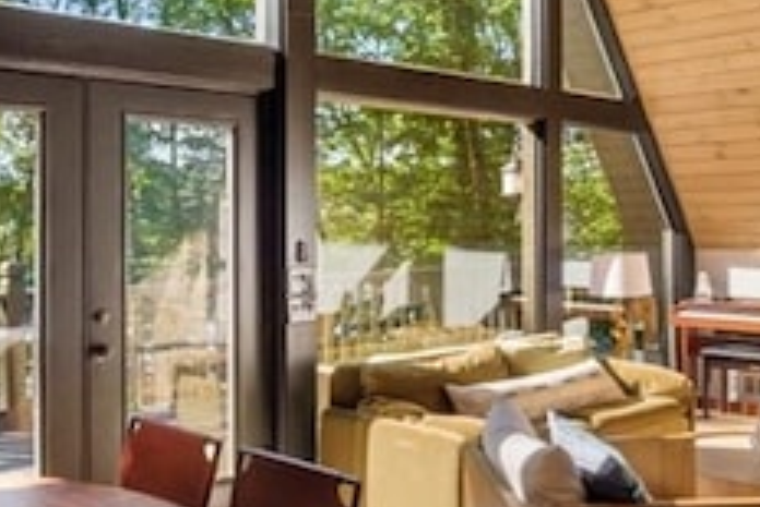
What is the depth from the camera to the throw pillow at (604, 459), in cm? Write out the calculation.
Edges: (548, 416), (650, 500)
Actual size parallel to the image plane ≈ 38.6 cm
Size in the image = √((650 − 548)² + (500 − 416)²) = 132 px
Focal length ≈ 960 px
Distance = focal length × actual size / size in the image = 960 × 38.6 / 132 = 280.7 cm
